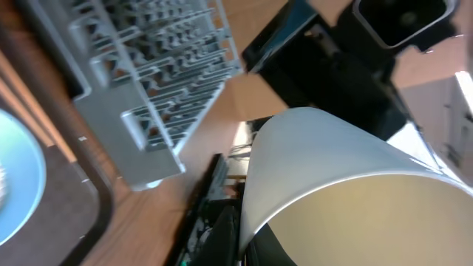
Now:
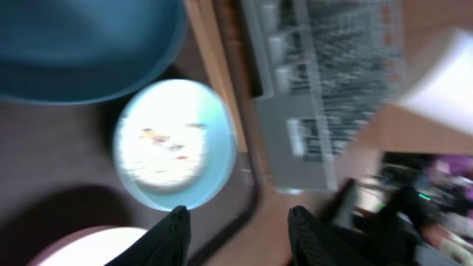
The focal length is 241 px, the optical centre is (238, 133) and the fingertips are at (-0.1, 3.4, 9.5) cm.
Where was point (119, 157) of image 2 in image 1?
out of view
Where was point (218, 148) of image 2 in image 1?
[22, 169]
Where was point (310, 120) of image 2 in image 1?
[144, 110]
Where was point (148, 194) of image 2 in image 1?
out of view
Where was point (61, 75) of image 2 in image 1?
out of view
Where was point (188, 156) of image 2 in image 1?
out of view
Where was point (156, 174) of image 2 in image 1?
out of view
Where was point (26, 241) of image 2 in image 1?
out of view
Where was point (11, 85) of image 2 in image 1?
out of view
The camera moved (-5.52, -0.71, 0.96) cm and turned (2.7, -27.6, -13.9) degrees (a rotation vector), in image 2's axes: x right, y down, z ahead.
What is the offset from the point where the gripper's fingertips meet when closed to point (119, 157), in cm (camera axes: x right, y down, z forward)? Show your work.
Same point in image 1: out of view, so can't triangulate
Estimated depth ~ 20.0 cm
Right of the camera = (x - centre x) * depth / focal length = (119 - 238) * 20.0 / 241 = -9.9 cm
Down from the camera = (y - centre y) * depth / focal length = (157 - 133) * 20.0 / 241 = 2.0 cm
Offset = (right, down, depth) - fingertips = (-9.9, 2.0, 20.0) - (-0.1, 3.4, 9.5) = (-9.8, -1.4, 10.5) cm
If I closed now, would that point be between the fingertips? no
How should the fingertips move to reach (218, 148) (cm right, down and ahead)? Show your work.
Same point in image 1: (22, 169)
Lens distortion: small
Corrected for the turn = (22, 169) rotated by (-2.7, 27.6, 13.9) degrees = (173, 142)
Parallax in x = 173 - 218 = -45 px
Pixels from centre = 173 - 238 = -65 px
Depth = (focal length * move right - pixels from centre * move ahead) / parallax = (241 * (-5.52) - (-65) * 0.96) / (-45) = (-1330.32 - (-62.4)) / (-45) = -1267.92 / (-45) = 28.2 cm
Right of the camera = (x - centre x) * depth / focal length = (218 - 238) * 28.2 / 241 = -2.3 cm
Down from the camera = (y - centre y) * depth / focal length = (148 - 133) * 28.2 / 241 = 1.8 cm
Offset = (right, down, depth) - fingertips = (-2.3, 1.8, 28.2) - (-0.1, 3.4, 9.5) = (-2.2, -1.6, 18.7) cm
If I closed now, would that point be between the fingertips? no
